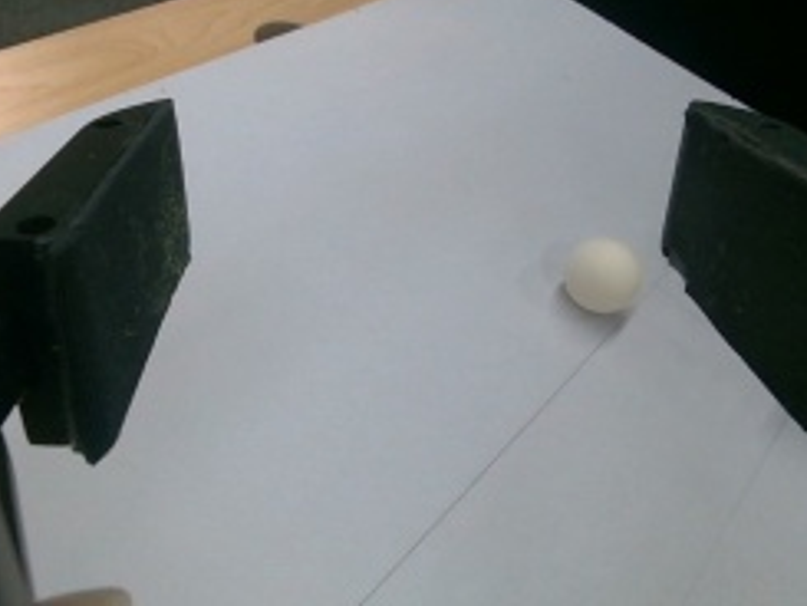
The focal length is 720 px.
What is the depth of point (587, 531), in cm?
30.5
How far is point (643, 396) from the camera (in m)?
0.361
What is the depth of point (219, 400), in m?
0.311
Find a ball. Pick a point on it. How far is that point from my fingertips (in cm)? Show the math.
Where the fingertips would meet: pixel (413, 180), depth: about 10.8 cm
Ball: pixel (601, 271), depth: about 38.4 cm
Forward = object depth - fingertip depth = 38.4 - 10.8 = 27.6 cm
Right of the fingertips: about 11.3 cm
Down from the fingertips: about 3.7 cm
Straight-line distance = sqrt(forward^2 + right^2 + down^2) = sqrt(27.6^2 + 11.3^2 + 3.7^2) = 30.1 cm
